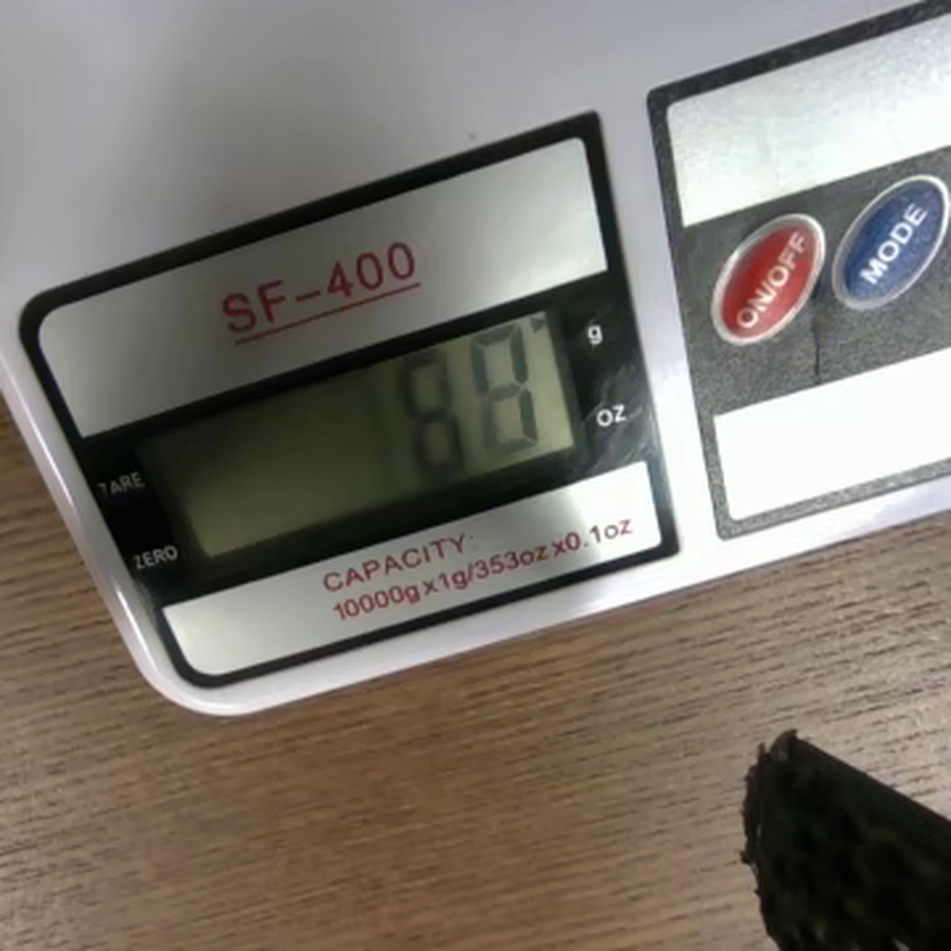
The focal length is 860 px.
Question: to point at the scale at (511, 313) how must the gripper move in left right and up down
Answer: 1.8 centimetres to the right, 4.5 centimetres up

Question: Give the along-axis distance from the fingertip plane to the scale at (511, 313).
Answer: 2.7 centimetres

